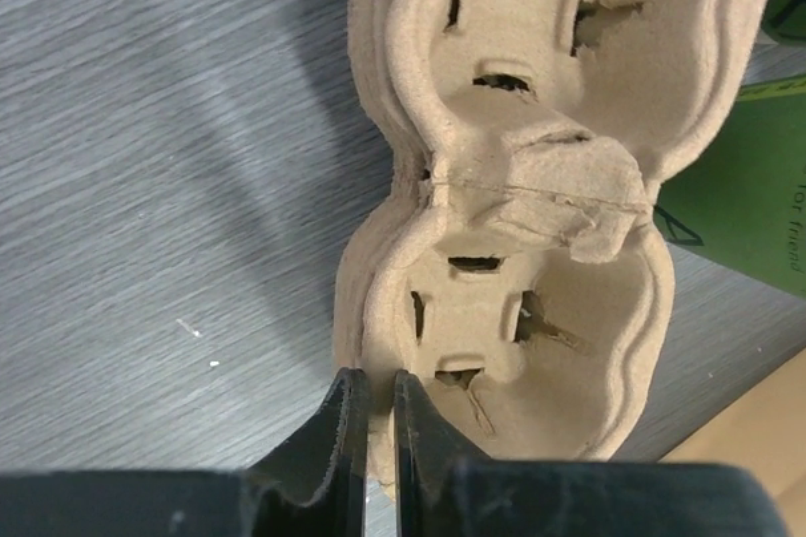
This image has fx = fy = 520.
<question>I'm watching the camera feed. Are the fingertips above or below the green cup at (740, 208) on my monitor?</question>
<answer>Below.</answer>
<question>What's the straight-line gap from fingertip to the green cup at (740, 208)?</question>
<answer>Approximately 13.3 centimeters.</answer>
